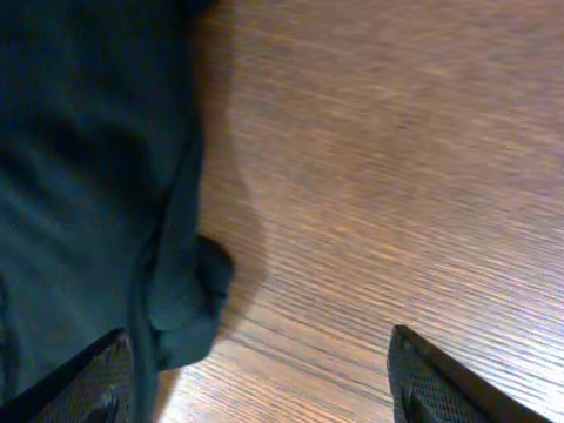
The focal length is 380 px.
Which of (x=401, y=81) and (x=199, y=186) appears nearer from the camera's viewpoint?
(x=401, y=81)

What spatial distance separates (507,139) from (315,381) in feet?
0.366

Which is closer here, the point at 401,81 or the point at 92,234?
the point at 401,81

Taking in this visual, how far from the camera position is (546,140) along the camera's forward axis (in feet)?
0.395

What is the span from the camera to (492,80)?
0.121 metres

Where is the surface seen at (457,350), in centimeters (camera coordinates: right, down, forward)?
(6.2, 4.9, 13.7)

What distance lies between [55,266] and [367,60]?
0.148 metres

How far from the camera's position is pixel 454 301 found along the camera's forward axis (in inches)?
5.31

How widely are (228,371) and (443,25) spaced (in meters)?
0.153

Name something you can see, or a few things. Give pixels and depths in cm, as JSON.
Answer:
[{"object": "black fabric", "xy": [28, 176], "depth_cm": 15.5}]

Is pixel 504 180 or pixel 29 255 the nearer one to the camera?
pixel 504 180

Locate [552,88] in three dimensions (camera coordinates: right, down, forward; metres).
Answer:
(0.081, -0.037, 0.118)

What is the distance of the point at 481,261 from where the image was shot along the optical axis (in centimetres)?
13.1

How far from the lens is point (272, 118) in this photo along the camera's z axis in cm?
14.0

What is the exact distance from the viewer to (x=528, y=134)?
0.399 ft

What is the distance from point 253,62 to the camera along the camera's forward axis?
5.46 inches

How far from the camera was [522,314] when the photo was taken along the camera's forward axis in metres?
0.130

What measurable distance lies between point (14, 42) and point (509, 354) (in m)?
0.224
